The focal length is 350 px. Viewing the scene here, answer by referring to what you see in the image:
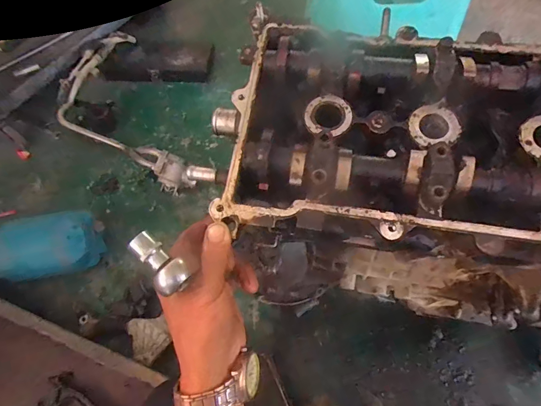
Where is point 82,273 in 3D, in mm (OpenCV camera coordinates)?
(-394, 148, 732)

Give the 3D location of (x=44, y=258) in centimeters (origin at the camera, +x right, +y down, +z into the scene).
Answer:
(-45.5, 11.2, 70.1)

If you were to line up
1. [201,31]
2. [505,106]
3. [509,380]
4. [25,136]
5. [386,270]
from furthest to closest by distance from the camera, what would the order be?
[201,31] → [25,136] → [509,380] → [386,270] → [505,106]

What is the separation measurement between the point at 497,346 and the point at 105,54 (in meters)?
1.181

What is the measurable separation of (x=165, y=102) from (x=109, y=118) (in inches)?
6.16

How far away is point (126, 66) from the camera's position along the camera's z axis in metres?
1.012

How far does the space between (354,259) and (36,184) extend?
2.778 ft

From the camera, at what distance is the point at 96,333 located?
27.49 inches

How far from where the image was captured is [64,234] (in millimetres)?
699

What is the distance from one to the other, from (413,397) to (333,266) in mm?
336

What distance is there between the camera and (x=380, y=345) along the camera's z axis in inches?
27.37

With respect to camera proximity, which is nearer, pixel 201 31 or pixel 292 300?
pixel 292 300

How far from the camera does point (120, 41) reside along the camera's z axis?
3.289 ft

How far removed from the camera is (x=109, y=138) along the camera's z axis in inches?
35.80

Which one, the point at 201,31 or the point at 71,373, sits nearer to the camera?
the point at 71,373

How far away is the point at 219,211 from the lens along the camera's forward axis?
0.951 ft

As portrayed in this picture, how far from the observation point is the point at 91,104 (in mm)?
947

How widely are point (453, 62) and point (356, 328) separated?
0.564 metres

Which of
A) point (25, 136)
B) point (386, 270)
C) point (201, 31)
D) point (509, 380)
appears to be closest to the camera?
point (386, 270)

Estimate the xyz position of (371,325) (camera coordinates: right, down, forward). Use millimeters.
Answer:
(206, 249, 709)

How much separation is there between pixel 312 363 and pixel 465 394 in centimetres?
28.5

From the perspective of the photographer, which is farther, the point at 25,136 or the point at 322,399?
the point at 25,136

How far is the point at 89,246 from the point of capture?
2.403 ft
